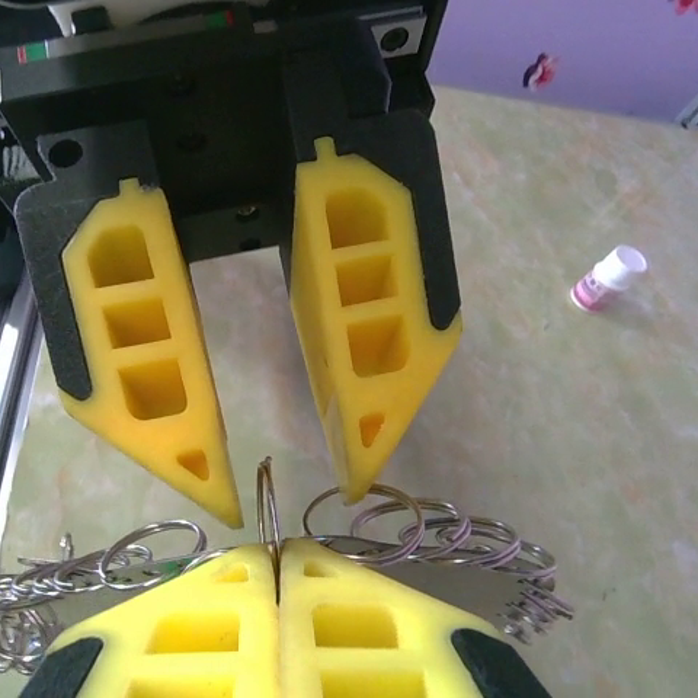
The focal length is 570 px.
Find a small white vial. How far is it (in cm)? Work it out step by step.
Position in the image: (626, 265)
Opposite edges: (596, 265), (621, 293)
Size in pixels = √((621 - 596)² + (293 - 265)²) = 38 px
True size ≈ 2.8 cm
Depth = focal length × true size / size in pixels = 570 × 2.8 / 38 = 42.0 cm
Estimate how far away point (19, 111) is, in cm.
10.4
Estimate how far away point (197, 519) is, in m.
0.300
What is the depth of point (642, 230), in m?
0.520
